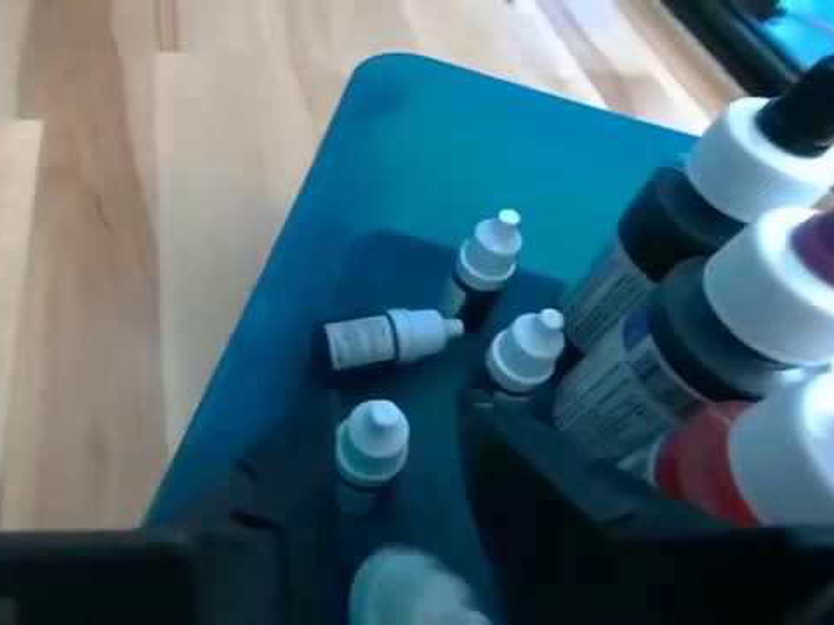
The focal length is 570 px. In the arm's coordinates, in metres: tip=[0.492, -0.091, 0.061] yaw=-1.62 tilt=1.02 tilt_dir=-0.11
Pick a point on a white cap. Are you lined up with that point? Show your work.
White cap: pixel (751, 179)
Spot straight below the gripper: (386, 462)
Offset right in the image: about 0.071 m
Offset up in the image: about 0.044 m
Image right, in the arm's axes = (cos(yaw), sin(yaw)) = (cos(-1.62), sin(-1.62)) = (-0.049, -0.999)
Image up, in the arm's axes = (-sin(yaw), cos(yaw)) = (0.999, -0.049)
Move = offset right * image right + offset up * image up = 0.071 * (-0.049, -0.999) + 0.044 * (0.999, -0.049) = (0.040, -0.073) m
Goal = tip + move = (0.492, -0.091) + (0.040, -0.073) = (0.532, -0.164) m
Distance to move = sqrt(0.040^2 + (-0.073)^2) = 0.083 m
Lined up (within 0.02 m)? 0.083 >= 0.02, so no
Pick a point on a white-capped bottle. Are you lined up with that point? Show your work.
White-capped bottle: pixel (485, 266)
Spot straight below the gripper: (386, 462)
Offset right in the image: about 0.032 m
Offset up in the image: about 0.065 m
Image right, in the arm's axes = (cos(yaw), sin(yaw)) = (cos(-1.62), sin(-1.62)) = (-0.049, -0.999)
Image up, in the arm's axes = (-sin(yaw), cos(yaw)) = (0.999, -0.049)
Move = offset right * image right + offset up * image up = 0.032 * (-0.049, -0.999) + 0.065 * (0.999, -0.049) = (0.063, -0.035) m
Goal = tip + move = (0.492, -0.091) + (0.063, -0.035) = (0.555, -0.126) m
Distance to move = sqrt(0.063^2 + (-0.035)^2) = 0.072 m
Lined up (within 0.02 m)? 0.072 >= 0.02, so no
